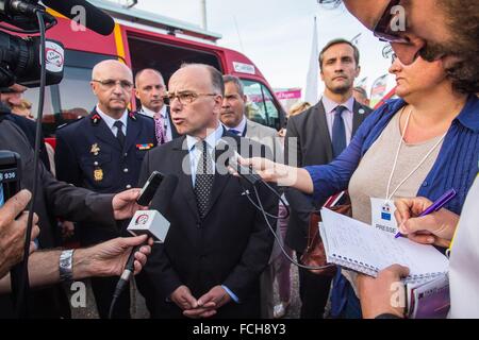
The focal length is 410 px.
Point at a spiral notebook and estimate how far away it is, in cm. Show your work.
Pixel: (377, 249)
Endpoints: (319, 232), (447, 270)
Span in the image = √((447 − 319)² + (270 − 232)²) = 134 px
Physical span ≈ 19.1 cm
Depth = focal length × physical span / span in the image = 410 × 19.1 / 134 = 58.4 cm
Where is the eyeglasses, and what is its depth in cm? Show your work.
Pixel: (185, 97)
Endpoints: (163, 98), (218, 95)
Span in the image = √((218 − 163)² + (98 − 95)²) = 55 px
Physical span ≈ 14.6 cm
Depth = focal length × physical span / span in the image = 410 × 14.6 / 55 = 108.8 cm
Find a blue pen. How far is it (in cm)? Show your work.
Pixel: (435, 205)
Endpoints: (394, 237), (455, 190)
Span in the image = √((455 − 394)² + (237 − 190)²) = 77 px
Physical span ≈ 11.3 cm
Depth = focal length × physical span / span in the image = 410 × 11.3 / 77 = 60.2 cm
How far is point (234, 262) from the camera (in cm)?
98.6
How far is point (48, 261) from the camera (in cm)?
69.8
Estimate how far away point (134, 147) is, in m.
1.359
